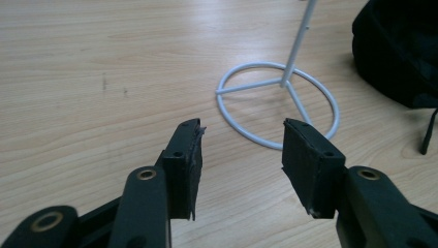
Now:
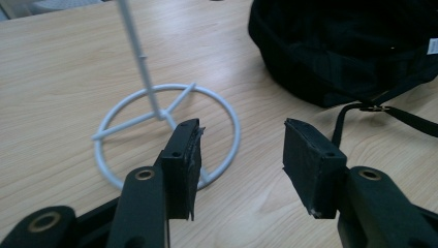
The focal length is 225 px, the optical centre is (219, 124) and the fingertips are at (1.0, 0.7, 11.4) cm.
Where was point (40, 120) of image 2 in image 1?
[166, 71]
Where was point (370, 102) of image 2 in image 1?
out of view
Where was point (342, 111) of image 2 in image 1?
[434, 113]
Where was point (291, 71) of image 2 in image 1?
[391, 69]
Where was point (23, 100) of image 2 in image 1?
[147, 53]
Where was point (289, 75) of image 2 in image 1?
[386, 72]
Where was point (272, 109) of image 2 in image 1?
[362, 99]
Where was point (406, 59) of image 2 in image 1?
out of view
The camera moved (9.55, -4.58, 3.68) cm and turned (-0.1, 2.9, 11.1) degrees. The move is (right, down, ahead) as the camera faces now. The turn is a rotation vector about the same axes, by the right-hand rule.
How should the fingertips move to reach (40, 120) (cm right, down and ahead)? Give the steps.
In image 1: (166, 71)
Lens distortion: small
With the camera's turn undone = (166, 71) rotated by (0.1, -2.9, -11.1) degrees = (144, 82)
Shift in x = 144 - 40 = 104 px
Pixels from centre = 144 - 219 = -75 px
Depth = (focal length * move right - pixels from centre * move ahead) / shift = (225 * 9.55 - (-75) * 3.68) / 104 = (2148.75 - (-276)) / 104 = 2424.75 / 104 = 23.3 cm
Right of the camera ≈ -18.7 cm
Down from the camera ≈ -0.4 cm
Offset = (right, down, depth) - fingertips = (-18.7, -0.4, 23.3) - (1.0, 0.7, 11.4) = (-19.7, -1.1, 11.9) cm
Between the fingers? no
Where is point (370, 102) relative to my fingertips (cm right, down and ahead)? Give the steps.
In image 1: out of view, so can't triangulate
Depth by eye ≈ 22.3 cm
Right of the camera ≈ 15.1 cm
Down from the camera ≈ -2.1 cm
Offset = (right, down, depth) - fingertips = (15.1, -2.1, 22.3) - (1.0, 0.7, 11.4) = (14.1, -2.8, 10.9) cm
Between the fingers? no
